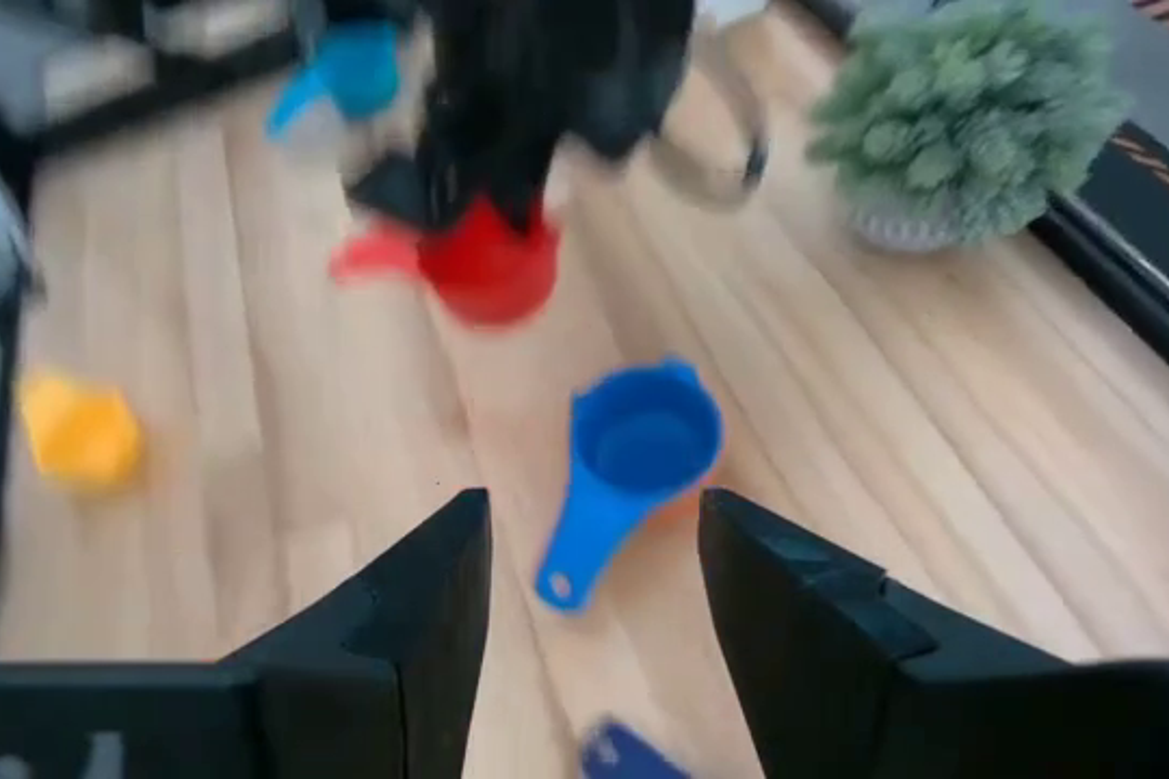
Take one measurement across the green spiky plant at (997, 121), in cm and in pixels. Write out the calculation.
Real size ≈ 14.0 cm
Opposite edges: (842, 66), (1093, 156)
Size in the image = sqrt((1093 - 842)^2 + (156 - 66)^2) = 267 px
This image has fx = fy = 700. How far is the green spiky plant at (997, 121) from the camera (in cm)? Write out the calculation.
Distance from the camera = focal length * real size / size in the image = 700 * 14.0 / 267 = 36.7 cm
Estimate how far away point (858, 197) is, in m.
0.411
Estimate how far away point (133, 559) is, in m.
0.459
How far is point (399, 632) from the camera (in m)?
0.061
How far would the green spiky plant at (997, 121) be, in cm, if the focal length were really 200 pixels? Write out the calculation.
Distance from the camera = focal length * real size / size in the image = 200 * 14.0 / 267 = 10.5 cm
